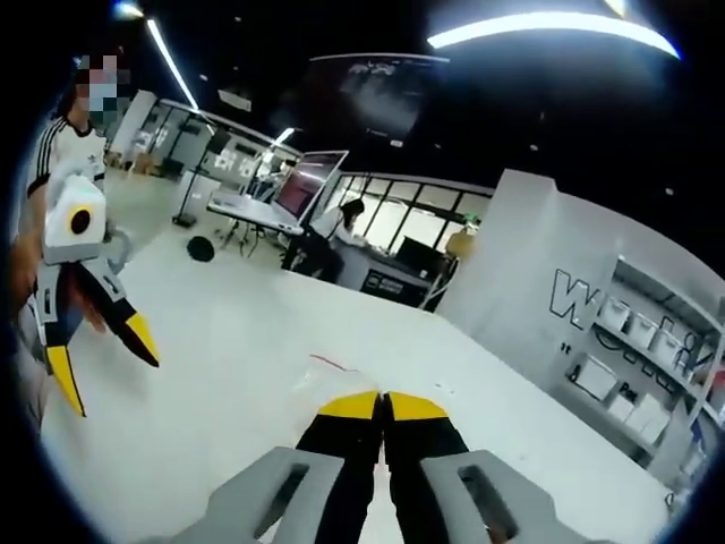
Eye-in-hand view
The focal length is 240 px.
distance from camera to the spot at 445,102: 2.15 metres
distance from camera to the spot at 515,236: 2.41 metres
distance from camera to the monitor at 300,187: 0.68 metres
